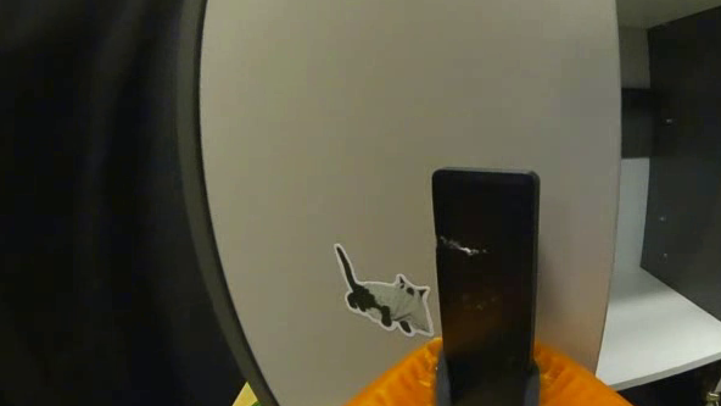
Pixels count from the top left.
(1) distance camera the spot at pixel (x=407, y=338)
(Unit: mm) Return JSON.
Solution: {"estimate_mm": 160}
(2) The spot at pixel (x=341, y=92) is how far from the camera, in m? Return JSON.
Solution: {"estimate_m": 0.150}
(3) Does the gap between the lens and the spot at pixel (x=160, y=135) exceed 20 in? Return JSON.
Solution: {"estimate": true}
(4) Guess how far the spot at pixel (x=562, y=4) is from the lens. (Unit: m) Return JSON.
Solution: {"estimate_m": 0.107}
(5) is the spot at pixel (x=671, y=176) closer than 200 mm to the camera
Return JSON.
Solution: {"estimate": false}
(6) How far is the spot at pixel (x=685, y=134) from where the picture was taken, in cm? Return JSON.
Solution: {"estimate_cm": 31.5}
